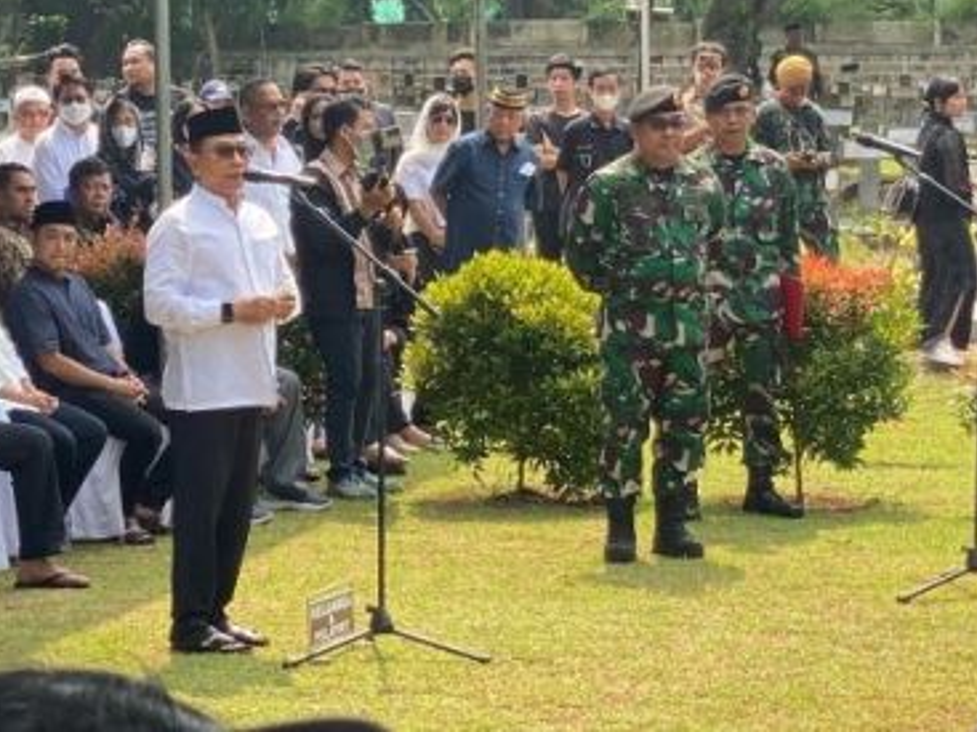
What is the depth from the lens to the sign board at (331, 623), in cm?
978.9
